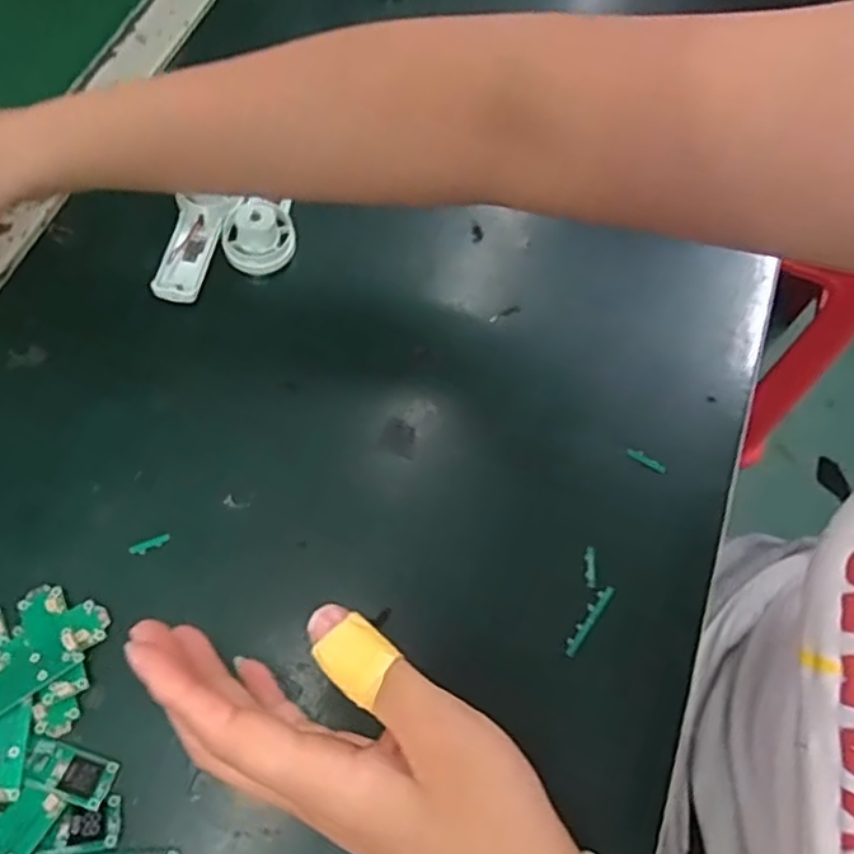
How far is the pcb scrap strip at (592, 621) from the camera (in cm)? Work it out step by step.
Edges: (611, 586), (566, 656)
Real span ≈ 3.8 cm
Apparent span = sqrt((611 - 566)^2 + (656 - 586)^2) = 83 px
Focal length ≈ 740 px
Distance = focal length * real span / apparent span = 740 * 3.8 / 83 = 33.9 cm
